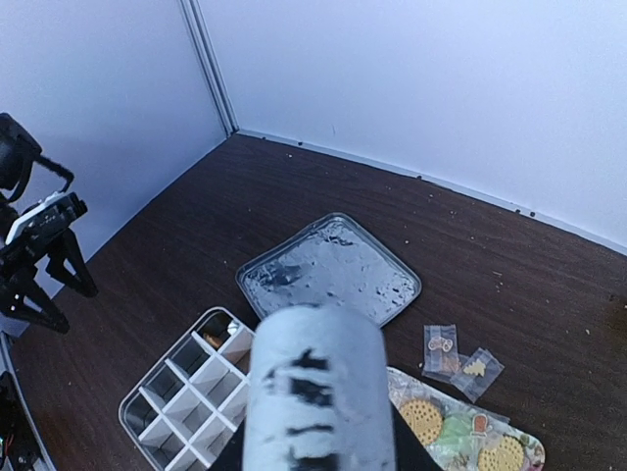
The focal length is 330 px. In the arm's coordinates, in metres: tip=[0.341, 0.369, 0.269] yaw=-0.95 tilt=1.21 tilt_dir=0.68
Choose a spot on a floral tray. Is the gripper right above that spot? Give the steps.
Floral tray: at (473, 441)
Going straight down, the gripper lands at: (364, 469)
Offset right in the picture ~ 0.108 m
Offset up in the picture ~ 0.011 m
Picture right, in the arm's axes = (cos(yaw), sin(yaw)) = (cos(-0.95), sin(-0.95)) = (0.582, -0.813)
Picture up, in the arm's axes = (-sin(yaw), cos(yaw)) = (0.813, 0.582)
Move = offset right * picture right + offset up * picture up = 0.108 * (0.582, -0.813) + 0.011 * (0.813, 0.582) = (0.072, -0.081) m
New position = tip + move = (0.341, 0.369) + (0.072, -0.081) = (0.413, 0.288) m
Length of the move = sqrt(0.072**2 + (-0.081)**2) = 0.108 m
Lined up (within 0.02 m)? 0.108 >= 0.02, so no
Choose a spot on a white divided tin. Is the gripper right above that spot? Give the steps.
White divided tin: at (183, 411)
Going straight down, the gripper lands at: (364, 469)
Offset right in the picture ~ -0.184 m
Offset up in the picture ~ 0.052 m
Picture right, in the arm's axes = (cos(yaw), sin(yaw)) = (cos(-0.95), sin(-0.95)) = (0.582, -0.813)
Picture up, in the arm's axes = (-sin(yaw), cos(yaw)) = (0.813, 0.582)
Move = offset right * picture right + offset up * picture up = -0.184 * (0.582, -0.813) + 0.052 * (0.813, 0.582) = (-0.065, 0.180) m
New position = tip + move = (0.341, 0.369) + (-0.065, 0.180) = (0.276, 0.549) m
Length of the move = sqrt((-0.065)**2 + 0.180**2) = 0.191 m
Lined up (within 0.02 m)? 0.191 >= 0.02, so no
